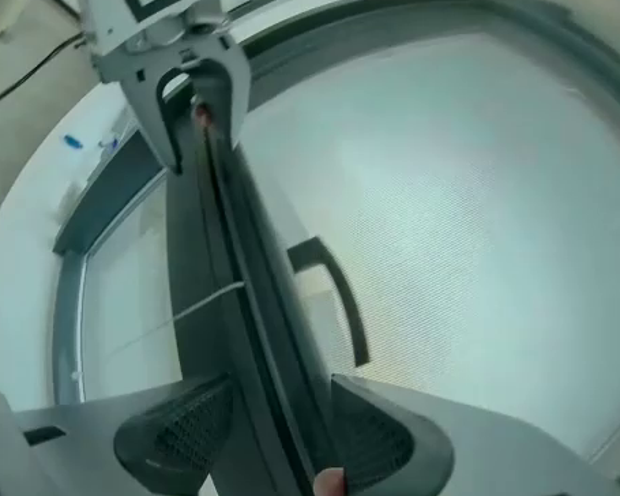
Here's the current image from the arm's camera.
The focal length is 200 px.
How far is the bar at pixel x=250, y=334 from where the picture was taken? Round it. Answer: 13 cm.
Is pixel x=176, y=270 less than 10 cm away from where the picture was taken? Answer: Nope.
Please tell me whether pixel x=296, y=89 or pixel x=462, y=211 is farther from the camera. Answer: Pixel x=296, y=89.
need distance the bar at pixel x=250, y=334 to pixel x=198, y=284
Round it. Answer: 8 cm.
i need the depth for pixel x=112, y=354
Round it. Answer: 31 cm.
